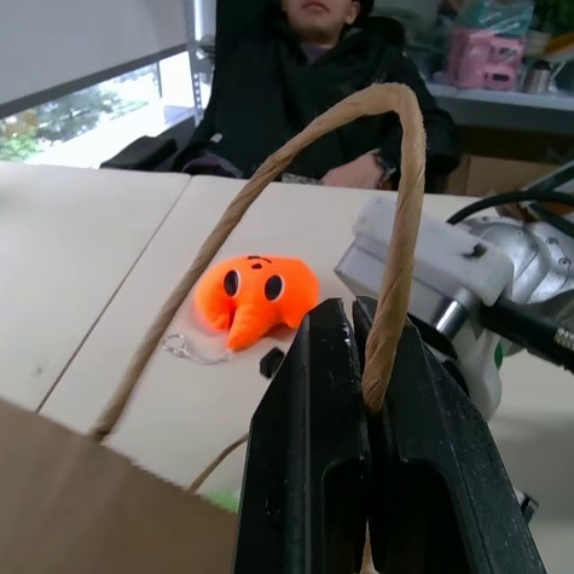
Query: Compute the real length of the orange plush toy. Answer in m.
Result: 0.096 meters.
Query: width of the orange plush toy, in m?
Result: 0.067 meters.
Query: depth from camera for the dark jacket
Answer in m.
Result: 0.954 meters.
